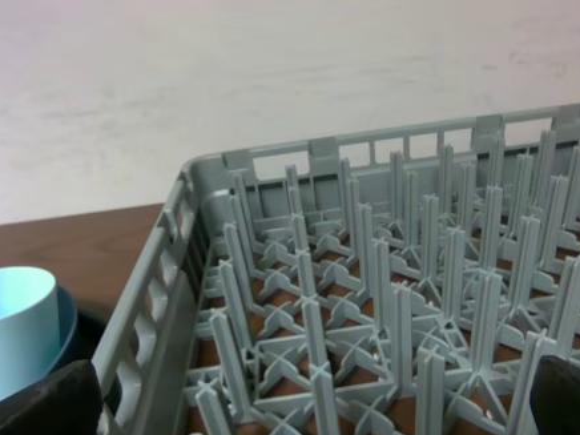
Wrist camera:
### The light blue cup never gets reached by a sideways scan starting at the image centre if the scan goes which way, left or right?
Right.

### Would the large grey plastic dishwasher rack at pixel 551,245 be right of centre in a horizontally flipped copy of this image?
No.

### Does the right side of the frame lie nearer to the light blue cup than the left side does?
No.

